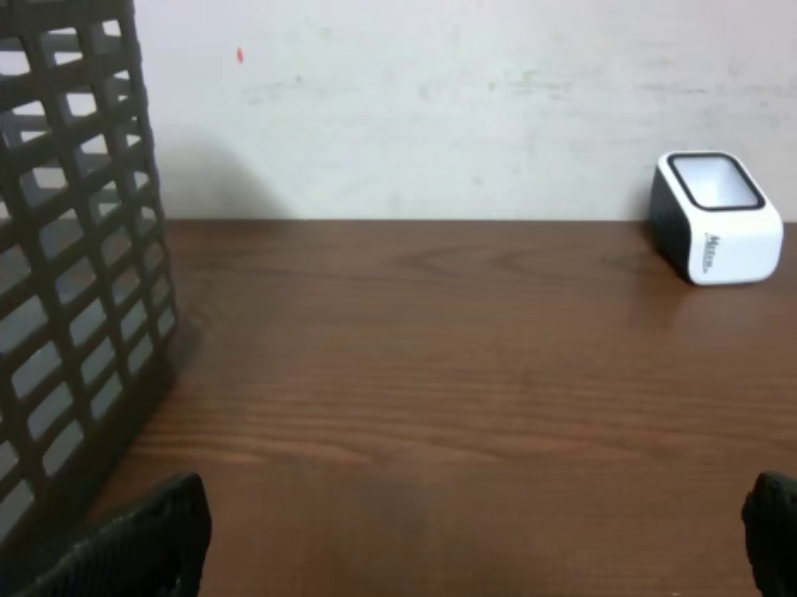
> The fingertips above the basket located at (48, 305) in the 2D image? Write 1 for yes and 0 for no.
0
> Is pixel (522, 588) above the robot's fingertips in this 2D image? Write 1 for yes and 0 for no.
0
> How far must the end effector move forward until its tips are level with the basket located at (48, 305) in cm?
about 13.7 centimeters
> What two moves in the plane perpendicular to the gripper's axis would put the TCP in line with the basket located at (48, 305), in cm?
17.8 centimeters to the left and 2.8 centimeters down
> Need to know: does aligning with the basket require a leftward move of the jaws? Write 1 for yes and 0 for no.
1
